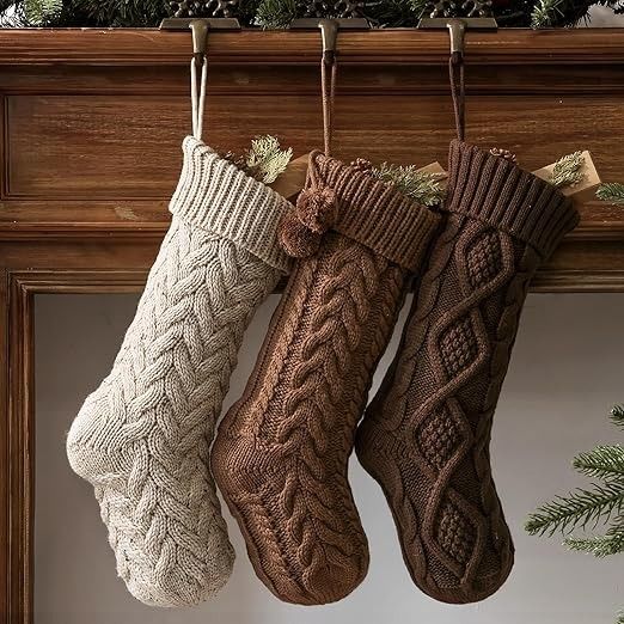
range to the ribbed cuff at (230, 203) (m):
1.4
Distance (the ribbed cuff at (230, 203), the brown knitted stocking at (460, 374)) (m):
0.3
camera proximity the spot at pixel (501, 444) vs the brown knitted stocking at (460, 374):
brown knitted stocking at (460, 374)
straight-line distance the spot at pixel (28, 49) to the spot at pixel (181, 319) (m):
0.3
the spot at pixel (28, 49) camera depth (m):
1.5
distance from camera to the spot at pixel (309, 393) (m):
1.4
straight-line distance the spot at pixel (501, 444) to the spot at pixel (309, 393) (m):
0.4
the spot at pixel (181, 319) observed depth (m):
1.4
